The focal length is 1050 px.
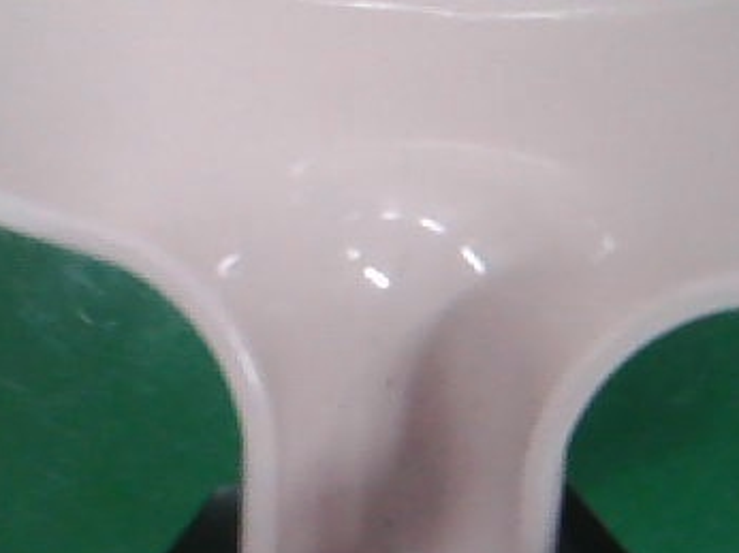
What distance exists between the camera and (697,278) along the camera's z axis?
12.4 centimetres

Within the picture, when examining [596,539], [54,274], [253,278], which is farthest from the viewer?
[54,274]

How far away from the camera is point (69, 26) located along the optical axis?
13.3 cm

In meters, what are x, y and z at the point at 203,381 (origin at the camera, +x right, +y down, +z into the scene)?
(-0.030, 0.019, 0.191)

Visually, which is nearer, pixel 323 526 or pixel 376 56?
pixel 323 526

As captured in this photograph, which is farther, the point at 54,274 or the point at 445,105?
the point at 54,274

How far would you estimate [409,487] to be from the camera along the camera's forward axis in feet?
0.35

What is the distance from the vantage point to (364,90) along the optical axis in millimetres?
141

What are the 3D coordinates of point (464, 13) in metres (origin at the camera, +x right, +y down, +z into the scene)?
(0.013, -0.036, 0.145)

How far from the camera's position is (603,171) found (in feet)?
0.42

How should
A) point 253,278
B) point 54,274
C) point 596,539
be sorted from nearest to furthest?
point 596,539 < point 253,278 < point 54,274

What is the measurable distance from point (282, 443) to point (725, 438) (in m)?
0.11

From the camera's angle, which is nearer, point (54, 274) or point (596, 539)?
point (596, 539)

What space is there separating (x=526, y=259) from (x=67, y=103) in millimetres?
58

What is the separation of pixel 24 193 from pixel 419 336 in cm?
5.5

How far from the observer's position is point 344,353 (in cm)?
11.5

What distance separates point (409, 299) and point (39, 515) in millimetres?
134

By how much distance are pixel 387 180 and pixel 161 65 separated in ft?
0.11

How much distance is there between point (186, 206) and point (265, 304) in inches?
0.63

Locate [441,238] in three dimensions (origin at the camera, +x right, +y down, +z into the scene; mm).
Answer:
(9, -5, 128)

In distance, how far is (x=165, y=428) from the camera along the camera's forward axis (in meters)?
0.20

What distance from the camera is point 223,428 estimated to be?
19.5 cm

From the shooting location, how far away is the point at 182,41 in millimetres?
140
